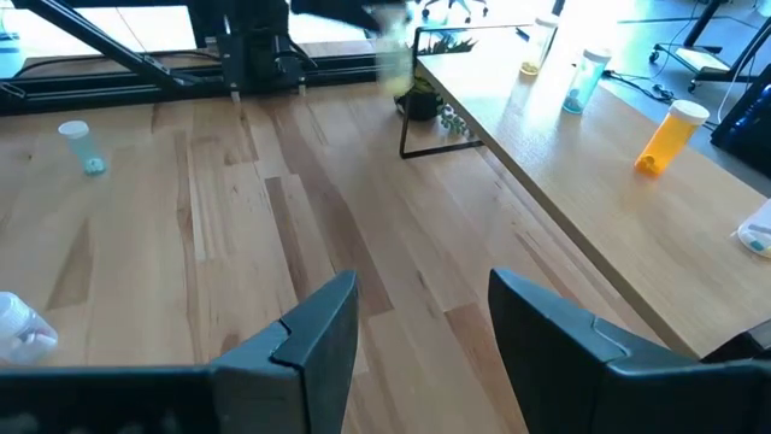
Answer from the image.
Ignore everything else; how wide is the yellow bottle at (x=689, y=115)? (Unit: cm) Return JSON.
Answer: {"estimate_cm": 2.5}
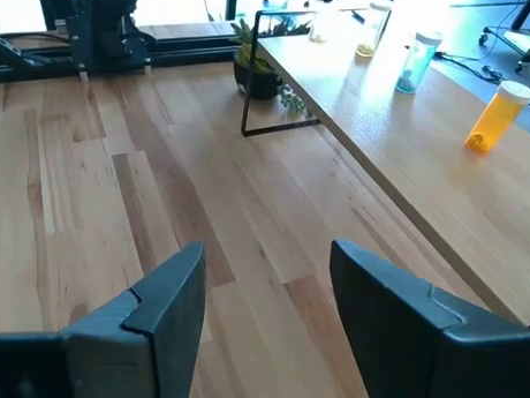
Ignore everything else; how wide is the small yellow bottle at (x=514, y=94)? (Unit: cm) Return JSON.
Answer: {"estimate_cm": 2.5}
